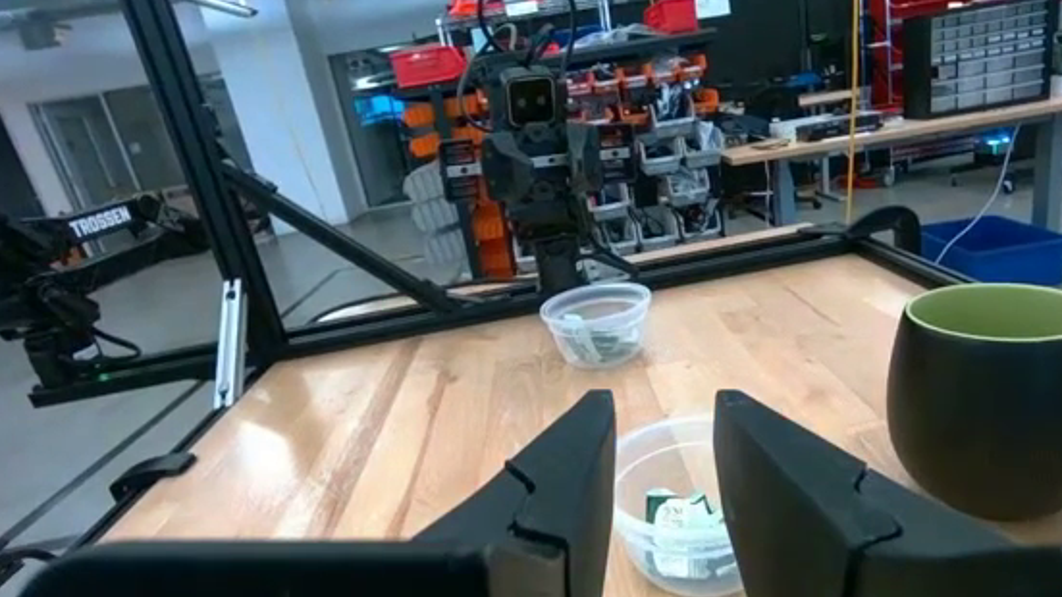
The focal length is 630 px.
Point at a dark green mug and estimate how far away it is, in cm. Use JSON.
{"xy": [1007, 368], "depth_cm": 28.1}
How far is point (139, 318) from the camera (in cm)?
340.6
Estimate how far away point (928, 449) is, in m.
0.317
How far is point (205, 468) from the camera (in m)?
0.517
